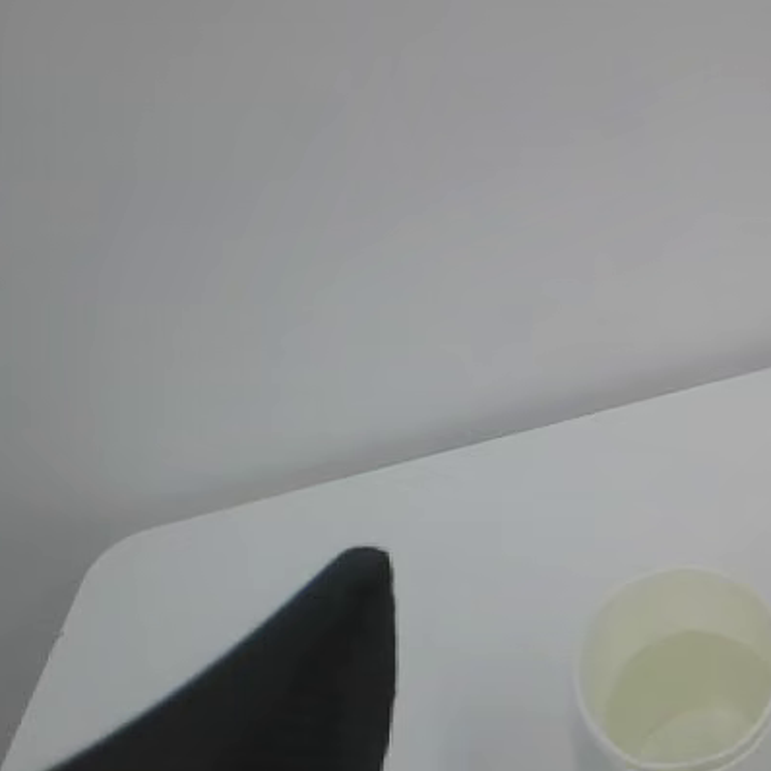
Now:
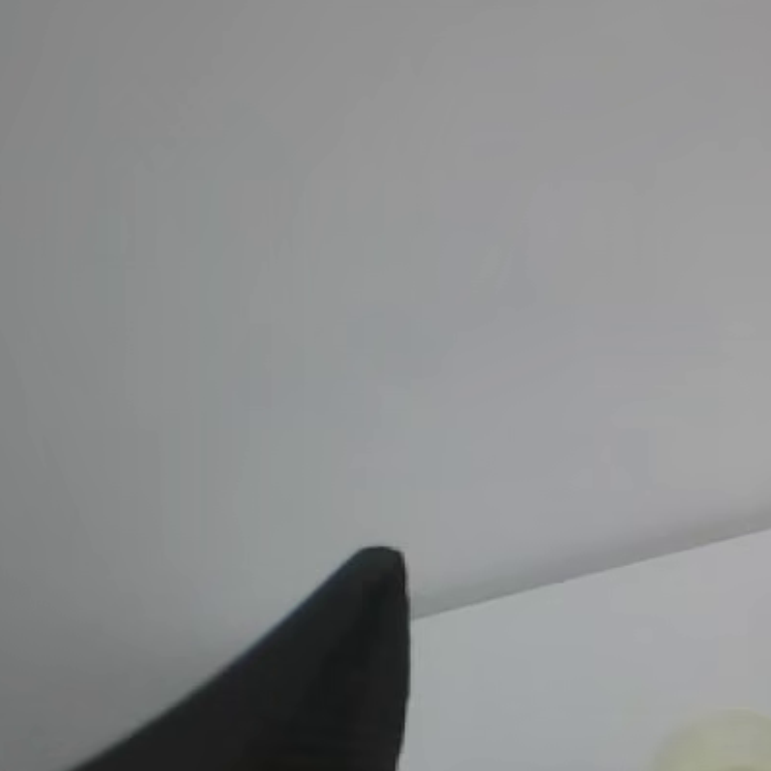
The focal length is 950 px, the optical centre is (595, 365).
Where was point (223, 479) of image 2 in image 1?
[99, 322]
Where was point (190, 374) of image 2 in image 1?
[44, 195]
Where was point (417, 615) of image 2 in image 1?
[340, 475]
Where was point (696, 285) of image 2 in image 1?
[649, 90]
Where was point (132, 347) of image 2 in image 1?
out of view
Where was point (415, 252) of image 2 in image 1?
[307, 41]
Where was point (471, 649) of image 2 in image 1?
[398, 511]
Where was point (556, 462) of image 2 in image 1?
[490, 303]
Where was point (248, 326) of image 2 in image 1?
[109, 134]
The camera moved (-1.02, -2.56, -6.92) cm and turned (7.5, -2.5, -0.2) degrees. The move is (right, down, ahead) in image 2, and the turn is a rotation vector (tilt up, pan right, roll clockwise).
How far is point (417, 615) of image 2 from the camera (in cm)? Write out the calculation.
Same point in image 1: (340, 475)
Lens distortion: small
Without the rotation = (340, 475) rotated by (-7.5, 2.5, 0.2) degrees = (378, 601)
Disparity in x = 378 - 417 = -39 px
Pixels from centre = 378 - 595 = -217 px
Depth = (focal length * move right - pixels from centre * move ahead) / disparity = (950 * (-1.02) - (-217) * (-6.92)) / (-39) = (-969 - 1501.64) / (-39) = -2470.64 / (-39) = 63.3 cm
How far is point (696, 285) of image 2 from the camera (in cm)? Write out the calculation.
Same point in image 1: (649, 90)
Lens distortion: small
Without the rotation = (649, 90) rotated by (-7.5, 2.5, 0.2) degrees = (689, 220)
Disparity in y = 220 - 285 = -65 px
Pixels from centre = 220 - 365 = -145 px
Depth = (focal length * move down - pixels from centre * move ahead) / disparity = (950 * (-2.56) - (-145) * (-6.92)) / (-65) = (-2432 - 1003.4) / (-65) = -3435.4 / (-65) = 52.9 cm
